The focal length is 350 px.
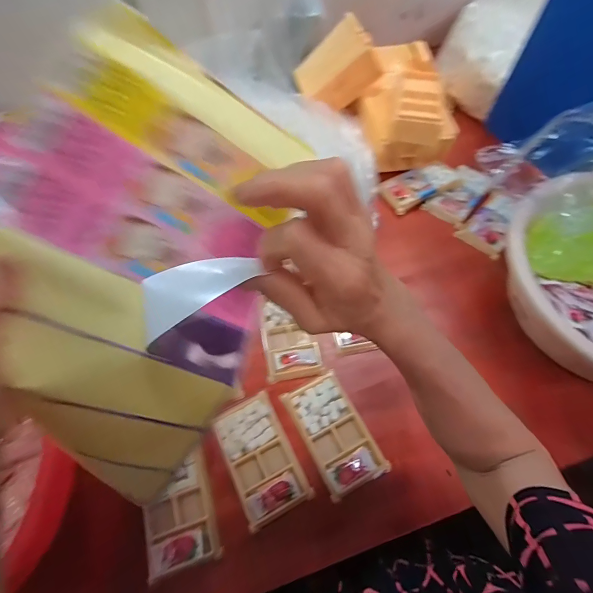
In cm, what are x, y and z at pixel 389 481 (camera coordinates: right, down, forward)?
(11.0, 21.9, 41.8)

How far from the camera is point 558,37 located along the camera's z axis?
53.4 cm

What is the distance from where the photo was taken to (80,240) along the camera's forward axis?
204 mm

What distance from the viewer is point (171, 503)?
1.322 ft

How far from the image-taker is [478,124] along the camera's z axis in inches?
29.25

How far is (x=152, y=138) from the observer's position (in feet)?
0.763

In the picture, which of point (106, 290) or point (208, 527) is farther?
point (208, 527)

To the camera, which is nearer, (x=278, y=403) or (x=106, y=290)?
(x=106, y=290)

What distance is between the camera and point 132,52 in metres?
0.224

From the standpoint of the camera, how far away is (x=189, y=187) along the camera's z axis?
0.810 ft

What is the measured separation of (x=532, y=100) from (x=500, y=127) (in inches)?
3.19

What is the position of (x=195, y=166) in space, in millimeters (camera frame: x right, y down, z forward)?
(-71, -92, 248)

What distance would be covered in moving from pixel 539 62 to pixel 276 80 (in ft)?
1.445

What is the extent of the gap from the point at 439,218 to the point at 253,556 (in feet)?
1.849

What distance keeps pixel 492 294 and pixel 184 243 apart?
19.26 inches

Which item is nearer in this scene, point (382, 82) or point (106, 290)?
point (106, 290)

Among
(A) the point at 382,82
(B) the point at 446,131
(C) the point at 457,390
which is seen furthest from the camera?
(A) the point at 382,82

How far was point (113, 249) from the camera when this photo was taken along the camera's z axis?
0.216 meters

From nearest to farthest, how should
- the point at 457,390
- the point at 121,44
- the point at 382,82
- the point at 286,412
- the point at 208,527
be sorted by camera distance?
the point at 121,44
the point at 457,390
the point at 208,527
the point at 286,412
the point at 382,82

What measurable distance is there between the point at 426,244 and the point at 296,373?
12.52 inches

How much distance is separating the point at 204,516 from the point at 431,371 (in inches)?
11.94

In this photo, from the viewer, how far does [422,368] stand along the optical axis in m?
0.268

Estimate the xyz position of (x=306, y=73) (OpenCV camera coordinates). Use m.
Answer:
(0.020, -0.423, 0.669)
